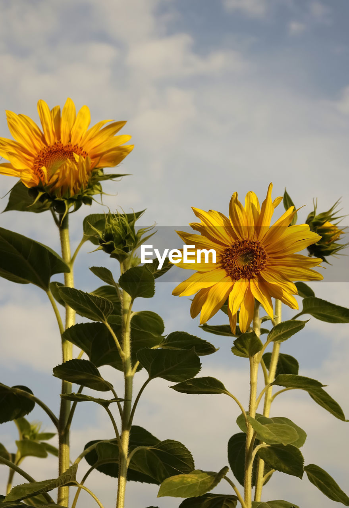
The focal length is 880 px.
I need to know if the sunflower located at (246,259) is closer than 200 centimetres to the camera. yes
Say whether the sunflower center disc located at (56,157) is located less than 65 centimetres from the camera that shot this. no
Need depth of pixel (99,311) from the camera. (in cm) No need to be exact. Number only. 91
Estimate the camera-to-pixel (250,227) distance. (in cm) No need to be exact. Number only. 88
